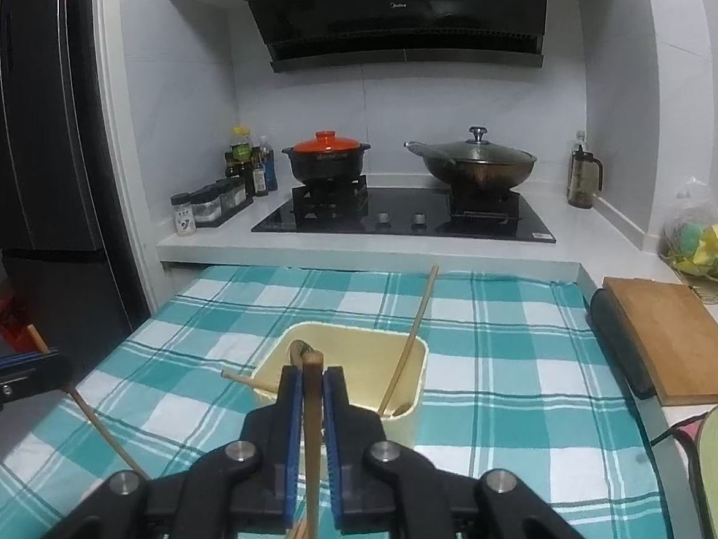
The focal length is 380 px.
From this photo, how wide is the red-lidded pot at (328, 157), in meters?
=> It measures about 0.201 m.
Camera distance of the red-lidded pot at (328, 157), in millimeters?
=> It's roughly 945 mm from the lens.
